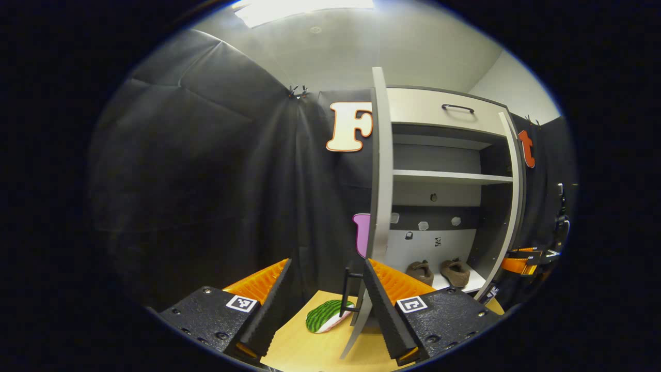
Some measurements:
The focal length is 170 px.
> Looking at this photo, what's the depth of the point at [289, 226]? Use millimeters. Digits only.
704
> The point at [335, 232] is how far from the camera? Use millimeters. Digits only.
767
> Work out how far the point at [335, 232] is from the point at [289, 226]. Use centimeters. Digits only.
22
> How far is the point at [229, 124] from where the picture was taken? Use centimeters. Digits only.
41
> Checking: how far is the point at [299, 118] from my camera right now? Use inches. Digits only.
31
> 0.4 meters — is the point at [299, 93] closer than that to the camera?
no
